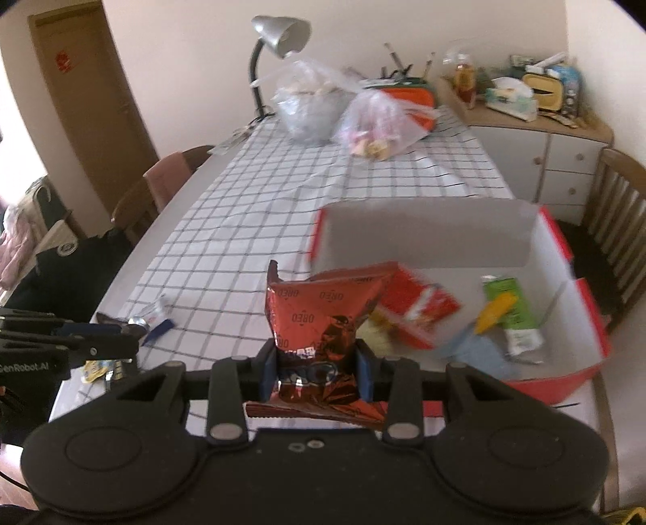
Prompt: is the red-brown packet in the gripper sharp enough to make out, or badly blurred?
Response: sharp enough to make out

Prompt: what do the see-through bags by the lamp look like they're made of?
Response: thin clear plastic

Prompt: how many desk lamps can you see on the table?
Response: There is one desk lamp.

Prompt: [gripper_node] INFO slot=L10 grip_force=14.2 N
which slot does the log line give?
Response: The log line gives slot L10.

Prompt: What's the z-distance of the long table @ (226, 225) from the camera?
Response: 55.8 cm

